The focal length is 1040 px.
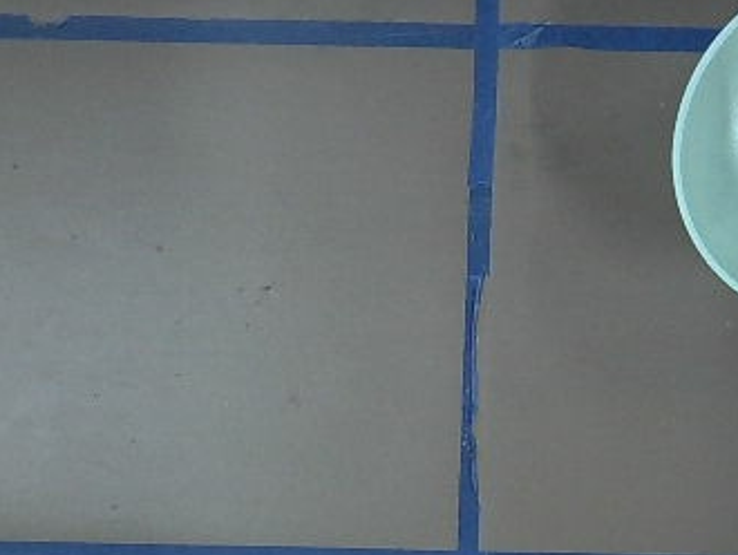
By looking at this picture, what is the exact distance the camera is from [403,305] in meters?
0.46

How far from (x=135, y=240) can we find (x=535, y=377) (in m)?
0.19

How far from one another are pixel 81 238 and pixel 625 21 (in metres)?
0.25

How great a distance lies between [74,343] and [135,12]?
5.80 inches

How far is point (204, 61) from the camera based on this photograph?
44.9 centimetres

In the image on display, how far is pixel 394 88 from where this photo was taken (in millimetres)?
444

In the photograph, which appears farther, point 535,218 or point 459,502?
point 459,502

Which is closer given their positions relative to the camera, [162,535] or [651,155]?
[651,155]

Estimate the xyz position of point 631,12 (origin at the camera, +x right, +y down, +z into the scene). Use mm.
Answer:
(109, -110, 428)

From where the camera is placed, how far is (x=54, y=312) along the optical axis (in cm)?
47.7

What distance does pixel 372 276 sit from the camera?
1.512 ft

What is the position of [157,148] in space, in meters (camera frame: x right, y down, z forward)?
(-0.090, -0.055, 0.458)

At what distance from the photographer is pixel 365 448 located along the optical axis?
0.48 metres

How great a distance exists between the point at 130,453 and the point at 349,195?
158mm

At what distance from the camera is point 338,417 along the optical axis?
1.561 ft

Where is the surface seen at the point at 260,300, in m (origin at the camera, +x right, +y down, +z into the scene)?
(-0.048, 0.011, 0.468)

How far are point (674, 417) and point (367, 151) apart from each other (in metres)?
0.18

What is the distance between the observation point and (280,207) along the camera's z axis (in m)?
0.46

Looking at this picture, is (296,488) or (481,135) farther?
(296,488)

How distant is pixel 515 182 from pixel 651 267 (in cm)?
7.1

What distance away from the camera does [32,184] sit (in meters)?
0.47
